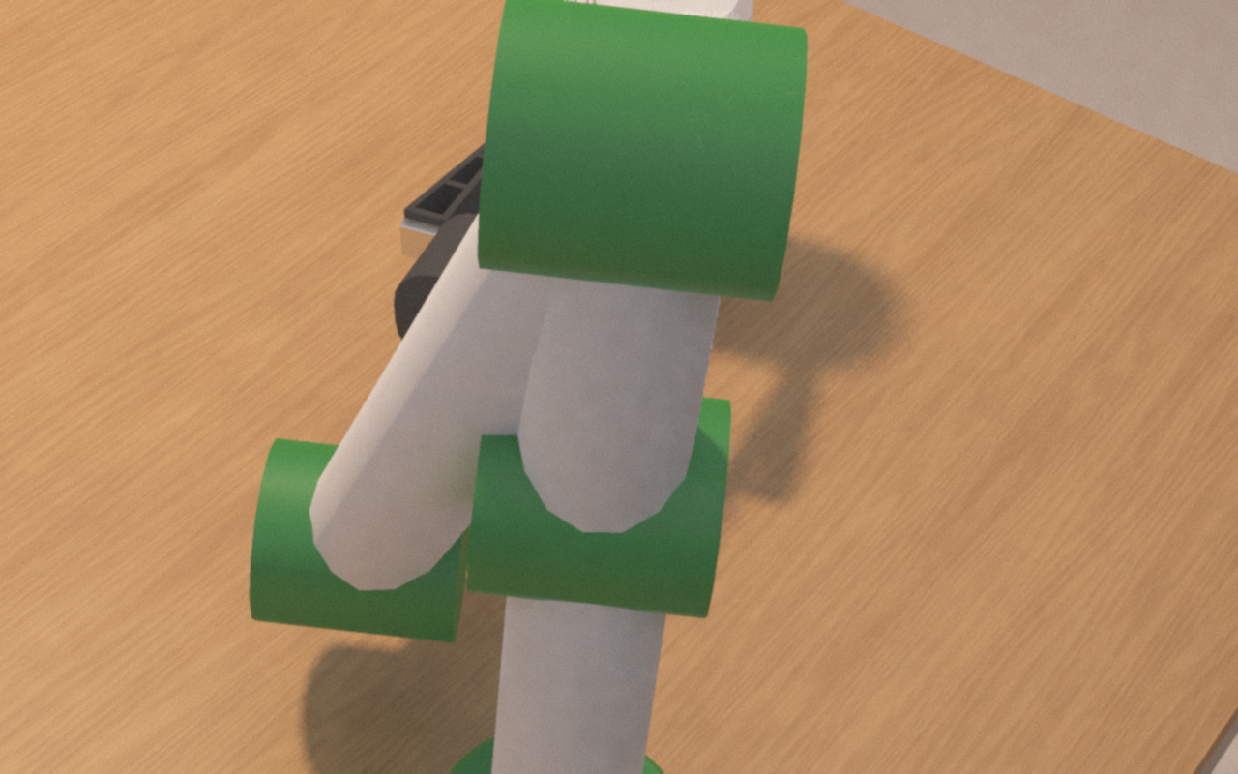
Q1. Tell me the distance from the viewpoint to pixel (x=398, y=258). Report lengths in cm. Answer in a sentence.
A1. In camera coordinates, pixel (x=398, y=258) has a depth of 110.1 cm.

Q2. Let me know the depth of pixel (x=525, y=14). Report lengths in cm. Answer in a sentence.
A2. Pixel (x=525, y=14) has a depth from the camera of 56.2 cm.

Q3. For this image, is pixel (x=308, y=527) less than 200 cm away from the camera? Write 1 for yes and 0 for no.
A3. 1

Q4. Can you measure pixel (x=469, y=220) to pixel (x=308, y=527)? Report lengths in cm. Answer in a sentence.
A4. The vector from pixel (x=469, y=220) to pixel (x=308, y=527) has a length of 18.4 cm.

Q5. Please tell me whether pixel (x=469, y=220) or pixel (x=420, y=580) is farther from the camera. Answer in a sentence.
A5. Between pixel (x=469, y=220) and pixel (x=420, y=580), the object deeper in the scene is pixel (x=469, y=220).

